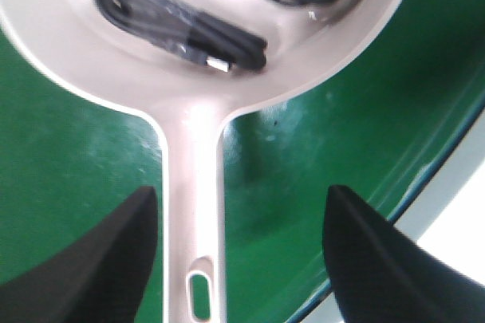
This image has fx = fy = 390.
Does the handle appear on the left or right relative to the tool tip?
Left, that's it.
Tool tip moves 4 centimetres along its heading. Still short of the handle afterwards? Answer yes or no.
Yes.
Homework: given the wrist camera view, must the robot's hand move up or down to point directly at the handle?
Down.
